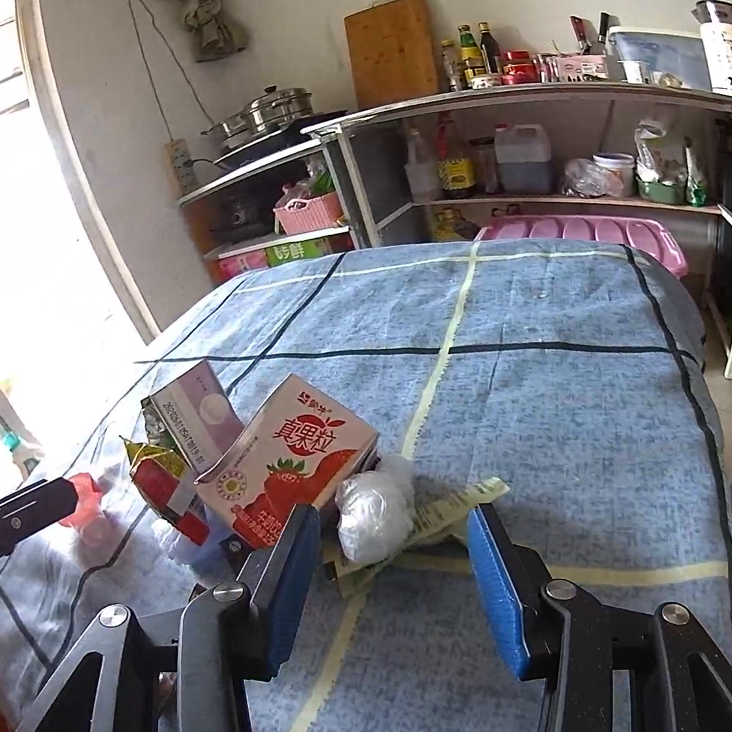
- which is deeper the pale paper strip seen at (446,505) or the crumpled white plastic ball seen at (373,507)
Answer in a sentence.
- It's the pale paper strip.
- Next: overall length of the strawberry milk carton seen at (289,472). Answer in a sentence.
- That's around 7.1 cm.
